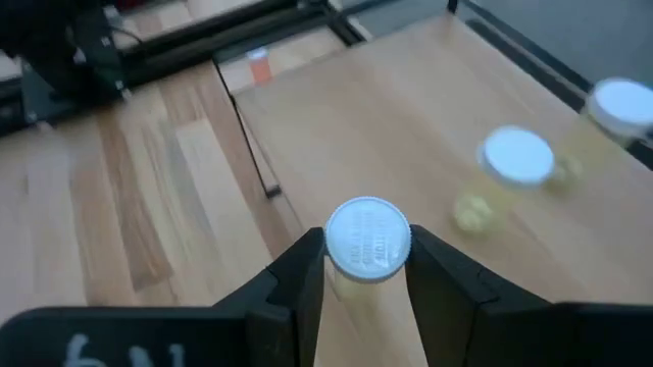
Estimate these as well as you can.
1. If the pale yellow-green bottle near <515, 159> started tipping sideways toward the white cap near <368, 228>, which side of the pale yellow-green bottle near <515, 159>, right or left as the camera sees it, would need a brace?
left
2. In a NumPy image array indexed as img[row, col] with row 0 at the top, is the row index of the white cap near <368, 228> larger than that of the pale yellow-green bottle near <515, 159>?
yes
3. A scanner reads this picture one horizontal line at a time, beginning with the bottom line. Which of the pale yellow-green bottle near <515, 159> or the white cap near <368, 228> does it reach first?
the white cap
4. In a mirrored copy of this image, which would be further right, the white cap near <368, 228> or the pale yellow-green bottle near <515, 159>?
the white cap
